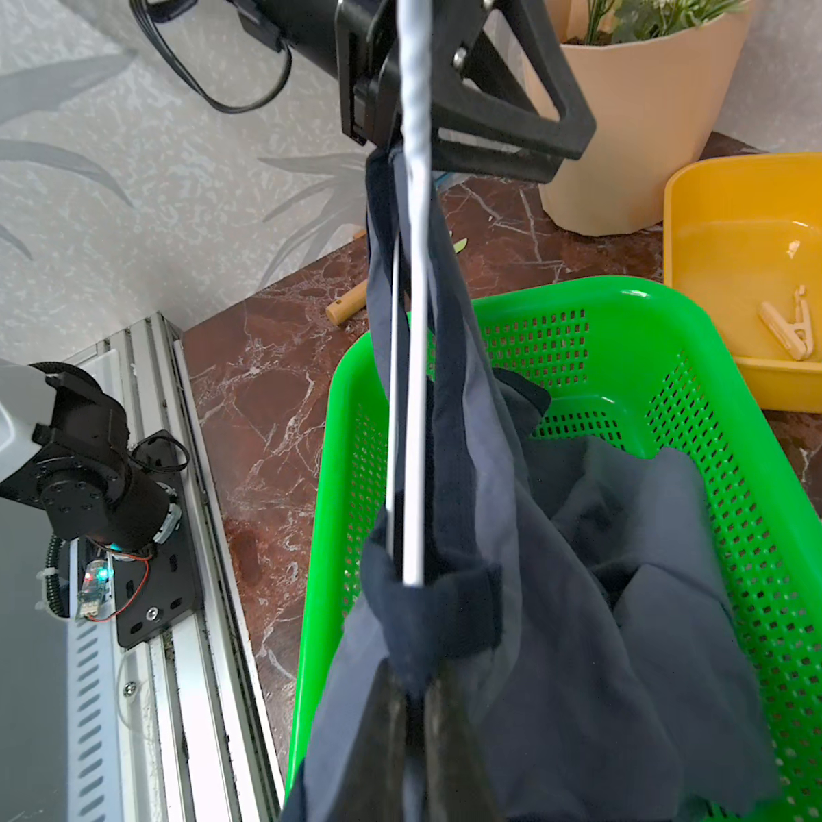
| EE-frame vertical error the green basket at (587,287) | Up by 12 millimeters |
| the green basket at (587,287) range from camera | 347 millimeters |
| the green basket at (587,287) offset from gripper (L/R) | Right by 129 millimeters |
